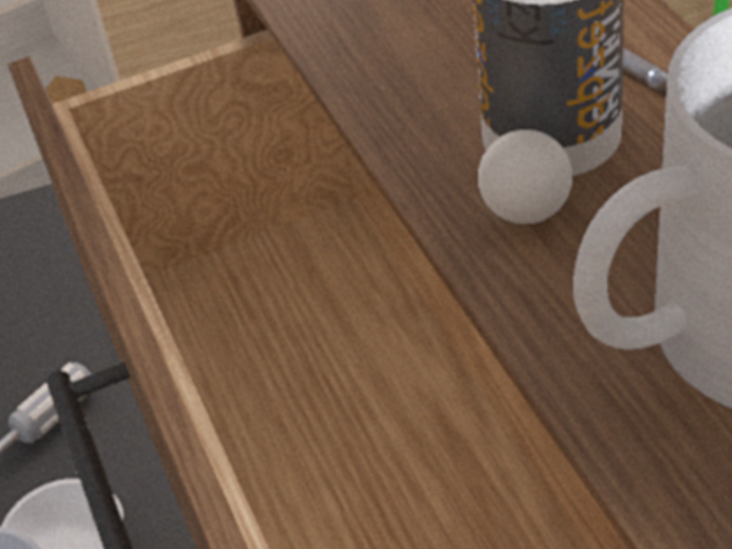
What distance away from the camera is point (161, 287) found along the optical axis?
29.28 inches

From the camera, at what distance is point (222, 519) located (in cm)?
44.2

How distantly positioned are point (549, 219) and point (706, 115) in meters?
0.088

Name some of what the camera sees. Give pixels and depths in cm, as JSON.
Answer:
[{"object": "screwdriver", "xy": [21, 426], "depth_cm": 88.5}, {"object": "ball", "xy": [525, 176], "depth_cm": 48.8}]

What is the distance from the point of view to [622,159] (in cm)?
53.2

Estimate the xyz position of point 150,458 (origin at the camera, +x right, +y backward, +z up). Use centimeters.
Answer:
(-14.1, -88.1, -12.0)

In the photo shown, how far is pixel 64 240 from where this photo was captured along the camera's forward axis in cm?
104.4

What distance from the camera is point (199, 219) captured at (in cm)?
74.0

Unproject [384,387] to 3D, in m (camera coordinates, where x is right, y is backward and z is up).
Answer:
(0.009, -0.674, -0.057)

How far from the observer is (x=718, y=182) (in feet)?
1.257

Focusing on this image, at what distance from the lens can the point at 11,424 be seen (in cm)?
89.2

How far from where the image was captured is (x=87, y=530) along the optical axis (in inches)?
33.11
